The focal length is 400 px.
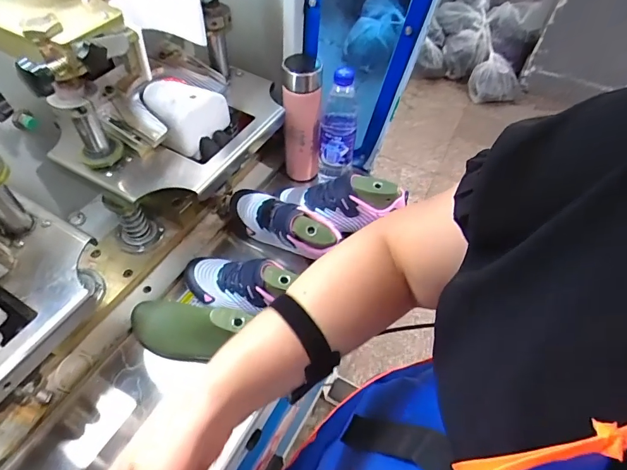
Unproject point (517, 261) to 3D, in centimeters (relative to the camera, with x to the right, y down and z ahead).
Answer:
(11.4, 1.5, 22.7)

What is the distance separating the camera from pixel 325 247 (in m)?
0.621

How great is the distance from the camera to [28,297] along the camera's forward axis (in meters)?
0.408

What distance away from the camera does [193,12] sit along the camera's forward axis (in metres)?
0.528

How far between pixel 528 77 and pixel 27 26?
2601 millimetres

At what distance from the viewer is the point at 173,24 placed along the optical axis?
0.529m

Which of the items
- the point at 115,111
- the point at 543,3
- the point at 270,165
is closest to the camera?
the point at 115,111

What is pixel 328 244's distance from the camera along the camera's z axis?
0.610 metres

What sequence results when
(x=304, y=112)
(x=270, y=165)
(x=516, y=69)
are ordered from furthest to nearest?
(x=516, y=69) > (x=270, y=165) > (x=304, y=112)

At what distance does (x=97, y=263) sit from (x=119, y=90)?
270 mm

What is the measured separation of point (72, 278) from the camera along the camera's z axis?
42.2 cm

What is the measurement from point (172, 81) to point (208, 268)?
28.7 centimetres

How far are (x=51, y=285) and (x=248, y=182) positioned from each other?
454mm

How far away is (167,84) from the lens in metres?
0.583

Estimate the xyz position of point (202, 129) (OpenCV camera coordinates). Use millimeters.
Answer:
(-161, -152, 577)

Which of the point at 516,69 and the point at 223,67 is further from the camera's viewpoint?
the point at 516,69

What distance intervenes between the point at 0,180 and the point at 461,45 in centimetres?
255.2

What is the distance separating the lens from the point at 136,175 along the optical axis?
0.523 metres

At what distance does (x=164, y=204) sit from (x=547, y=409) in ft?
2.024

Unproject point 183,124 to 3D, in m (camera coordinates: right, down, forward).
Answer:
(-0.177, -0.151, 0.541)

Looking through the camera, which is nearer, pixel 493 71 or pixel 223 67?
pixel 223 67

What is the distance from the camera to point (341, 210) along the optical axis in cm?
66.8

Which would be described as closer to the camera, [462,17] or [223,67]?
[223,67]
